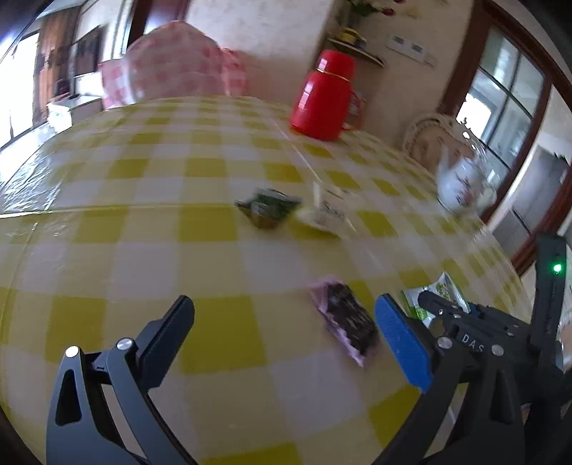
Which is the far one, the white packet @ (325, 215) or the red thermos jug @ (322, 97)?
red thermos jug
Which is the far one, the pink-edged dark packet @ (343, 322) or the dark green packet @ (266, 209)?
dark green packet
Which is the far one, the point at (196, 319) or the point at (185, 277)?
point at (185, 277)
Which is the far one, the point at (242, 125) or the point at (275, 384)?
point at (242, 125)
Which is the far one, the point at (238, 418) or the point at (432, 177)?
point at (432, 177)
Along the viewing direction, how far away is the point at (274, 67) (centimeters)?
91.8
